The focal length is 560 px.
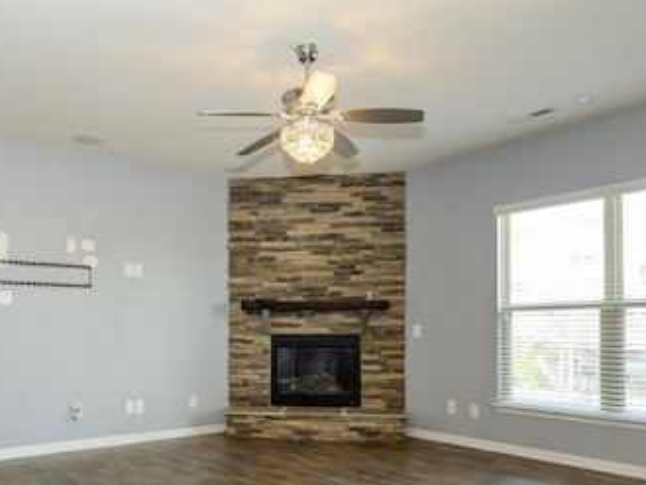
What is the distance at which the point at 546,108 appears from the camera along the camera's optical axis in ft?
15.7

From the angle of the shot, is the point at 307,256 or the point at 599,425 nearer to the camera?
the point at 599,425

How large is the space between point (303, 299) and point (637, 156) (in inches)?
123

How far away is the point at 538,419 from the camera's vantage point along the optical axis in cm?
499

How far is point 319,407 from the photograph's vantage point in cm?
593

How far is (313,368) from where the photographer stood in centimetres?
617

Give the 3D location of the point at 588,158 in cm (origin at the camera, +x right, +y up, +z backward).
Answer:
(210, 63, -503)

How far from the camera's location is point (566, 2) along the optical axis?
3.31m

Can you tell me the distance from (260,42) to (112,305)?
10.0 ft

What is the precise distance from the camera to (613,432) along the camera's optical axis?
179 inches

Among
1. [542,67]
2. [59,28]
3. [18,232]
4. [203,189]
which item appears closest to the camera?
[59,28]

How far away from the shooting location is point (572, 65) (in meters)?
4.05

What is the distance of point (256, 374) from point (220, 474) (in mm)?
1986

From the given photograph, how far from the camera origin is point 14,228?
4.77m

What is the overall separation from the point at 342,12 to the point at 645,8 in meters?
1.59

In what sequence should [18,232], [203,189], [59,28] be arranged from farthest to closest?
[203,189]
[18,232]
[59,28]

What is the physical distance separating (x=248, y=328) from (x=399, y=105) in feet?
9.49

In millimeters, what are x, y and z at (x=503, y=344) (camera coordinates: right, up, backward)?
(1645, -984, -5391)

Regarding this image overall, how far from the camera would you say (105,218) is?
5.38 meters

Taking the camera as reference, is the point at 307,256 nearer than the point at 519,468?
No

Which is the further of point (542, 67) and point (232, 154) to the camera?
point (232, 154)

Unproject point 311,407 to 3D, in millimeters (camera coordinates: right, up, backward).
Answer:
(-142, -1801, -5931)

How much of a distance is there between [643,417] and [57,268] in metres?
5.01
